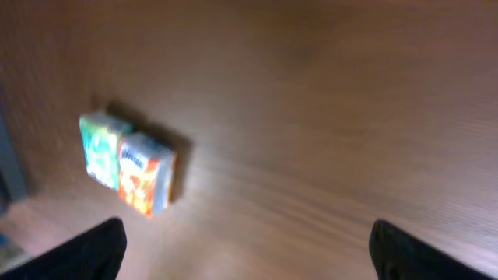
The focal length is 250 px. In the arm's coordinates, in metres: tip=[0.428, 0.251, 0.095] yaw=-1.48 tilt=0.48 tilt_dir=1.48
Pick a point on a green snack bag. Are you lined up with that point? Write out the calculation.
Green snack bag: pixel (103, 128)
Going straight down, the gripper lands at: (312, 145)
Offset right in the picture ≈ -0.200 m
Offset up in the picture ≈ -0.009 m, after correcting for the viewing angle (in raw pixels, the point is above the landing spot)
Picture right, in the arm's axes = (cos(yaw), sin(yaw)) = (cos(-1.48), sin(-1.48)) = (0.091, -0.996)
Picture up, in the arm's axes = (-sin(yaw), cos(yaw)) = (0.996, 0.091)
Move = offset right × picture right + offset up × picture up = -0.200 × (0.091, -0.996) + (-0.009) × (0.996, 0.091) = (-0.027, 0.198) m
Goal = tip + move = (0.428, 0.251) + (-0.027, 0.198) = (0.401, 0.449) m
Length of the move = √((-0.027)² + 0.198²) = 0.200 m
Lined up (within 0.02 m)? 0.200 ≥ 0.02, so no
